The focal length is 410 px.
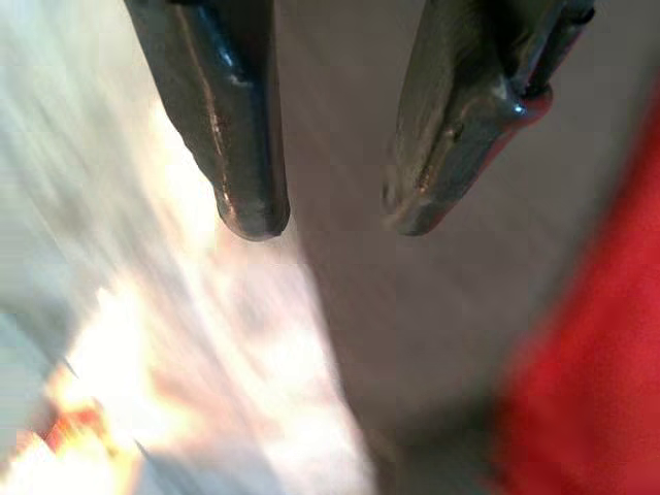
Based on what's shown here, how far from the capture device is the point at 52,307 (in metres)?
0.879

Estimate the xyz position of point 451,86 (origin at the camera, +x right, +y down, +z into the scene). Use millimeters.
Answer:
(17, -23, 60)

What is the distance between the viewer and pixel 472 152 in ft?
0.206

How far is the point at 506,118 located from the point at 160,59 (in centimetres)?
4.8

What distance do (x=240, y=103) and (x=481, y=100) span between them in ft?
0.109

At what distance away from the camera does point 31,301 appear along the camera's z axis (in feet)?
2.870

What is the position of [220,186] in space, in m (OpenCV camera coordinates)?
(-0.020, -0.010, 0.071)

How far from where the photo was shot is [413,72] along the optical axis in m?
0.075

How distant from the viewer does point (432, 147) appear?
67mm

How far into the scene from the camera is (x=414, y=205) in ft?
0.269

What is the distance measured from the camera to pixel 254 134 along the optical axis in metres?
0.060

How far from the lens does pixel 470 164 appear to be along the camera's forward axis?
0.214 feet

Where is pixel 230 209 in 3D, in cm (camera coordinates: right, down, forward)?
(-1.9, -0.7, 7.7)

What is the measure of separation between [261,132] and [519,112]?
36mm

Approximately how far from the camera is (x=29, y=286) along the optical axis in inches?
33.91
